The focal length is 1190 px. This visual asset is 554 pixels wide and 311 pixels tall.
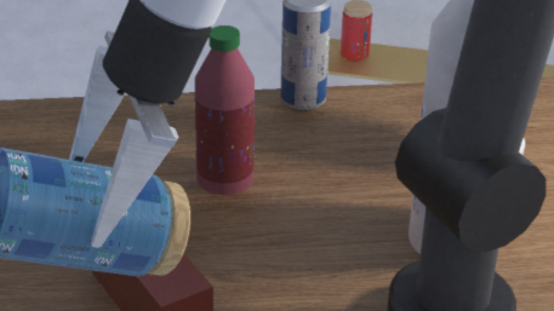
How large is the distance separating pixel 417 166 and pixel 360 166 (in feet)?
0.98

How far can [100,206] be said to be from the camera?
791 mm

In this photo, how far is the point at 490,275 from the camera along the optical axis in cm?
103.3

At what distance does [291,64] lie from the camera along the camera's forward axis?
133.6 cm

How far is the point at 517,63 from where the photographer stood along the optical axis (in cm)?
90.6

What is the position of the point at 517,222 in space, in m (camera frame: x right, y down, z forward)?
(0.194, 0.054, 0.982)

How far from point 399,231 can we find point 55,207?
0.50 m

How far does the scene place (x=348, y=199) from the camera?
1.24 m

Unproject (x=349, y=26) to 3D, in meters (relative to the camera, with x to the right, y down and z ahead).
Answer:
(0.170, -0.305, 2.823)

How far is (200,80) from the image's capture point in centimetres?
117.7

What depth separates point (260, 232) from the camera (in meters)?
1.19

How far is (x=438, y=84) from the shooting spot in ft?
3.47
